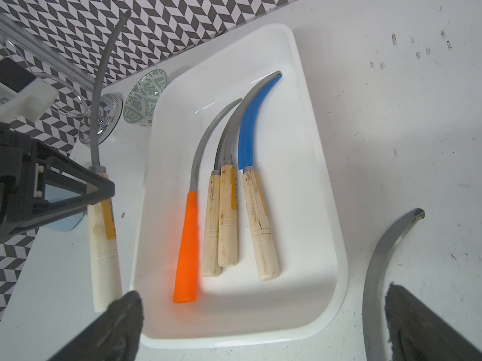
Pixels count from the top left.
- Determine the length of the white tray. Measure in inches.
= 14.2
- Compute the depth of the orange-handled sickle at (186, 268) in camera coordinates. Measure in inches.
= 12.4
